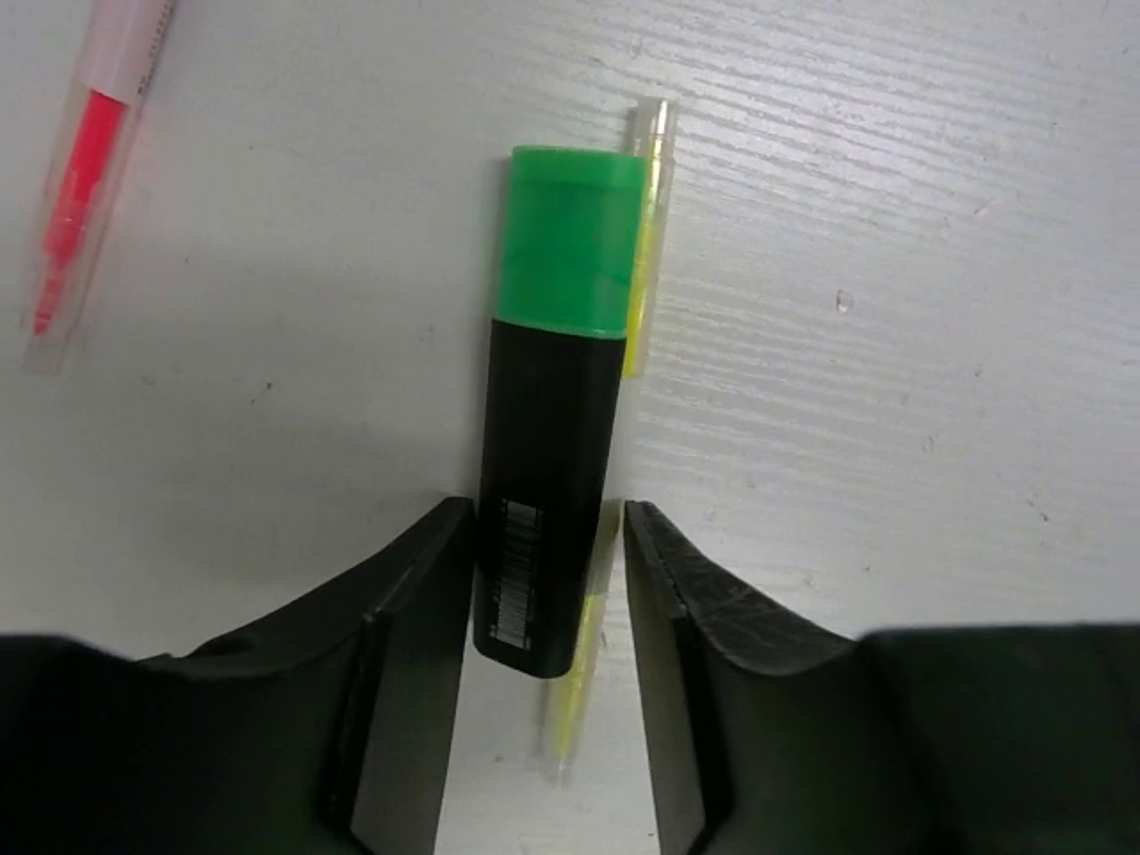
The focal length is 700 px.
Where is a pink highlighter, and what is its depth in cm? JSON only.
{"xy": [97, 134], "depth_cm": 12.1}
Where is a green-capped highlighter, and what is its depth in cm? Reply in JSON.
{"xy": [576, 200], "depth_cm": 12.1}
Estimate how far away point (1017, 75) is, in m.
0.141
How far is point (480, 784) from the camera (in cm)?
17.0
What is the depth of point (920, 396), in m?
0.157
